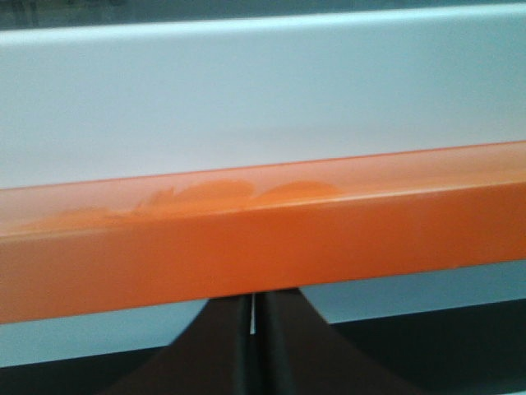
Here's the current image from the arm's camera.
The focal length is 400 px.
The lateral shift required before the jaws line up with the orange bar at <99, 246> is 3 centimetres left.
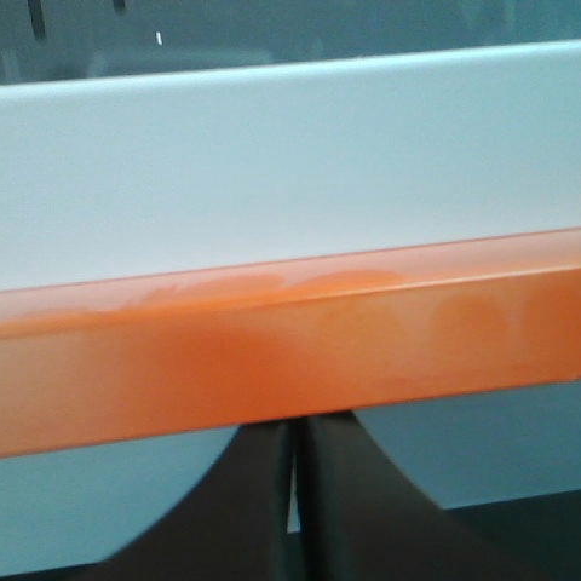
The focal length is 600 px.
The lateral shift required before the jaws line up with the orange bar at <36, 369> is 4 centimetres left.
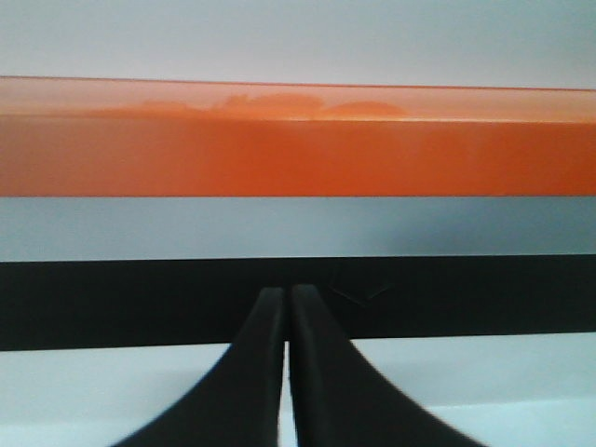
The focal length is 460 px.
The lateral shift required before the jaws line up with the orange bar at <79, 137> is 5 centimetres left.
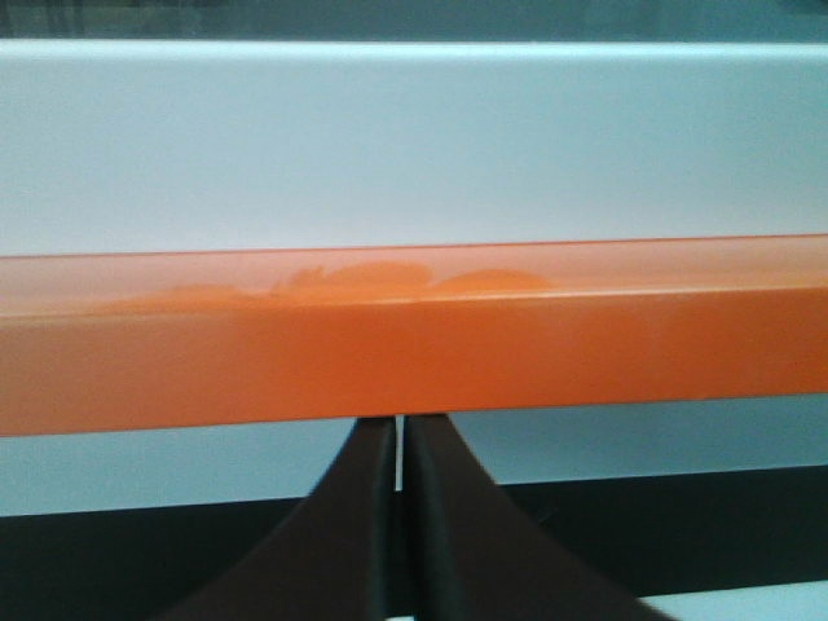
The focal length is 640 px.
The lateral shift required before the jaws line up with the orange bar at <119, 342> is 4 centimetres left.
